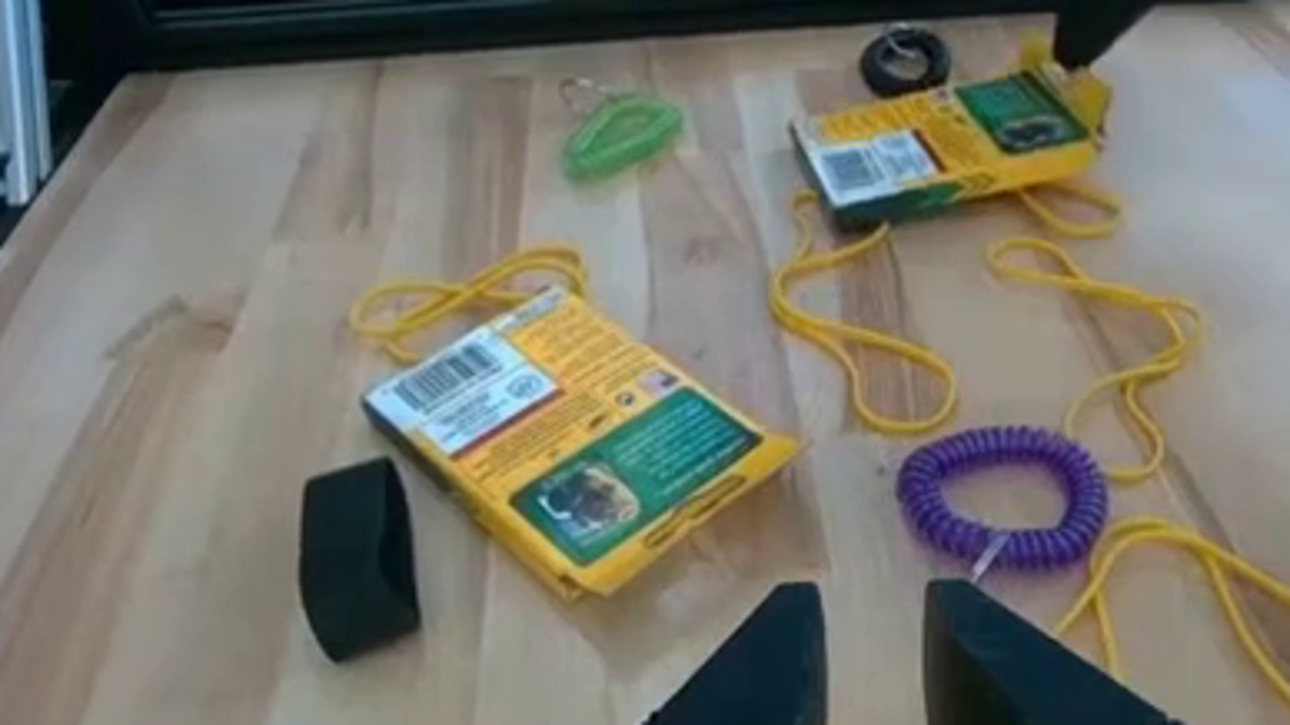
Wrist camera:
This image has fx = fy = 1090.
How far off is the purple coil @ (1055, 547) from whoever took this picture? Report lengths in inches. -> ~10.7in.
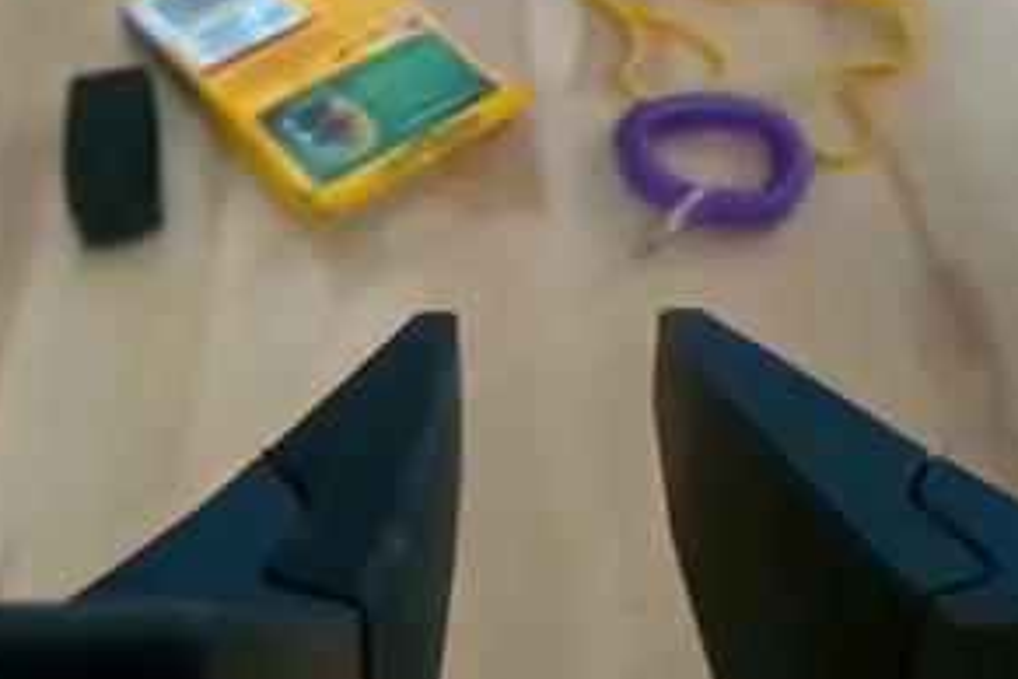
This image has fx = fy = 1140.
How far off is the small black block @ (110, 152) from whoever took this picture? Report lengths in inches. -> ~11.3in.
